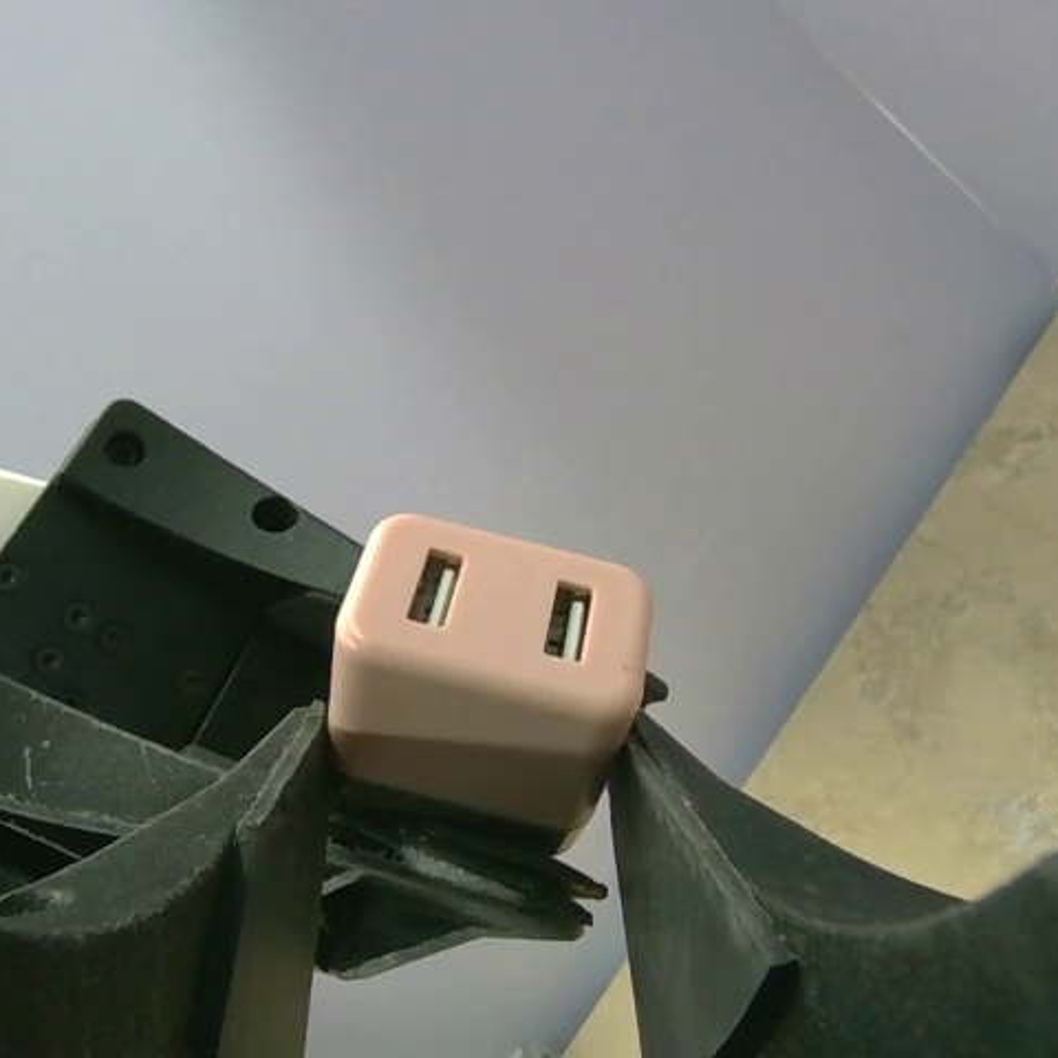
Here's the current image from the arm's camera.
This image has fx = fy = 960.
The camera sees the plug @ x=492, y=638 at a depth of 12.0 cm.
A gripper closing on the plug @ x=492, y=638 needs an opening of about 3.8 cm.
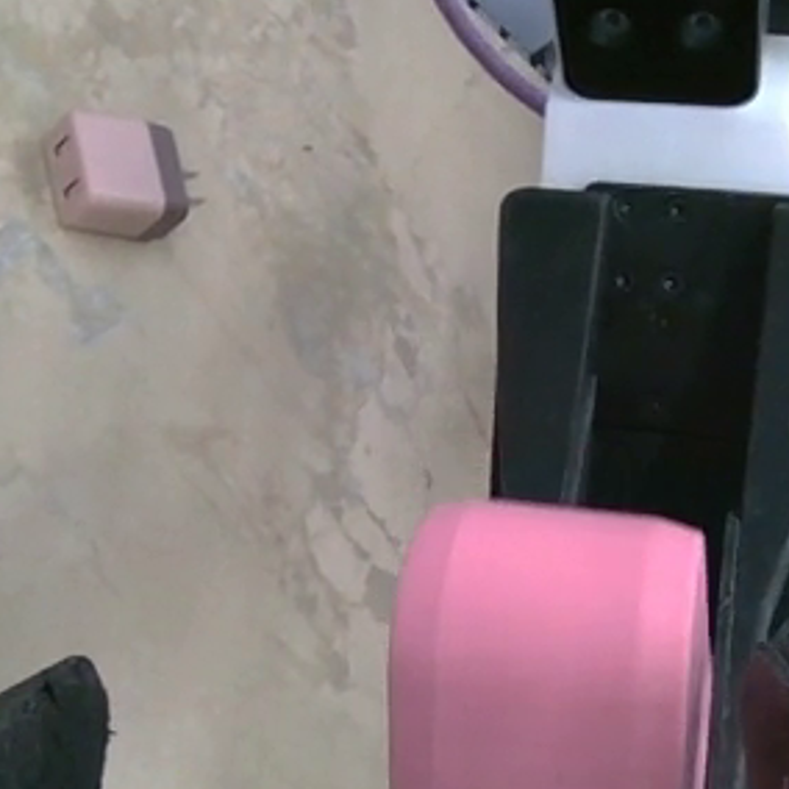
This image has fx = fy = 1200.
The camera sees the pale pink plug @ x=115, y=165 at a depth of 45.1 cm.
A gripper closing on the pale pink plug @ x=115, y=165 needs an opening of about 5.1 cm.
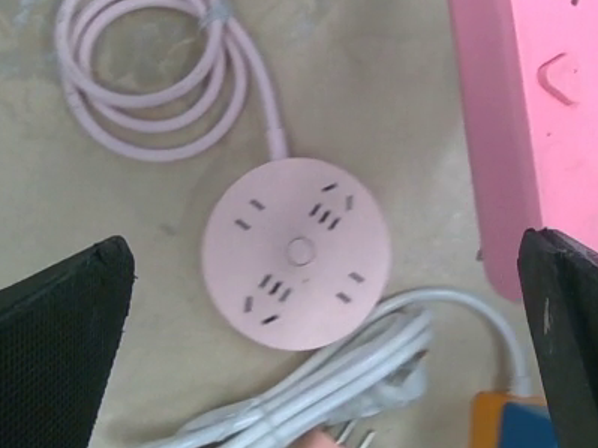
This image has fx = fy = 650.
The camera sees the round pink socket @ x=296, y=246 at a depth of 34.0 cm.
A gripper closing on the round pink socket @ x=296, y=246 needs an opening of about 10.0 cm.
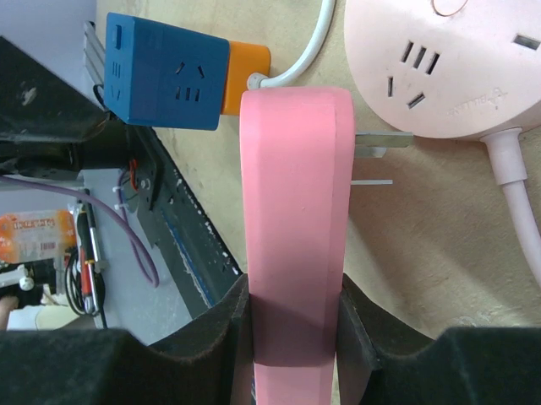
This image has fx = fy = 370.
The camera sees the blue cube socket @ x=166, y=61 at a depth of 21.1 cm.
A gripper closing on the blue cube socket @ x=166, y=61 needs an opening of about 7.7 cm.
